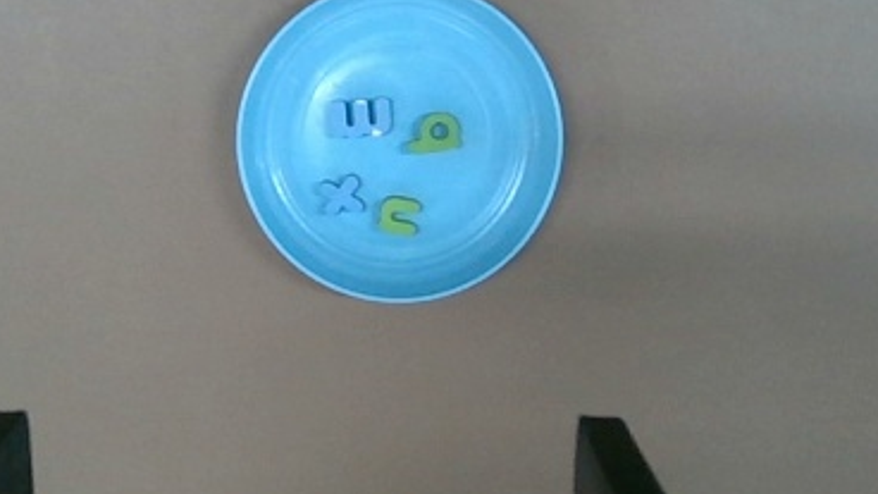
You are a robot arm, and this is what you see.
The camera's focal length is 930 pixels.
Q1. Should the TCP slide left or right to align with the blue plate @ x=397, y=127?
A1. right

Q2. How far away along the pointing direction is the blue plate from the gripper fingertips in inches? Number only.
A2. 16.7

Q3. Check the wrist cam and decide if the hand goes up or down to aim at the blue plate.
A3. up

